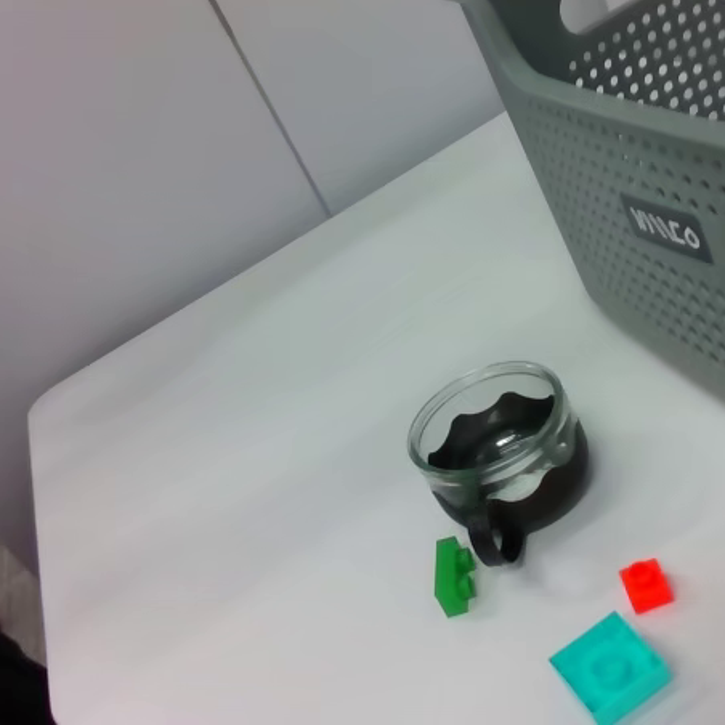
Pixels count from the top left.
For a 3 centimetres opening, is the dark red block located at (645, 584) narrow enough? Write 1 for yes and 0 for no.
1

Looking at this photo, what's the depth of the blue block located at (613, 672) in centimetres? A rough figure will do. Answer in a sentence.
From the lens, the blue block located at (613, 672) is about 35 centimetres away.

